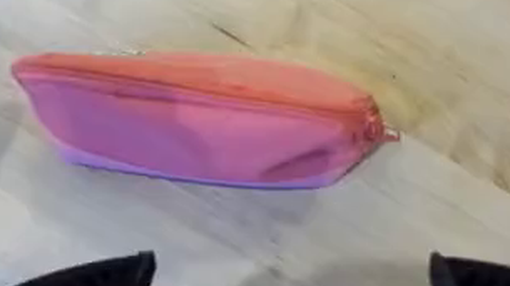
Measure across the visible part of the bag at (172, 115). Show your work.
Actual size ≈ 24.4 cm
Endpoints: (32, 105), (397, 133)
Apparent size = sqrt((397 - 32)^2 + (133 - 105)^2) = 366 px
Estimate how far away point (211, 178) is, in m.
0.394
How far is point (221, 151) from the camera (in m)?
0.368
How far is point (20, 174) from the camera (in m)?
0.444
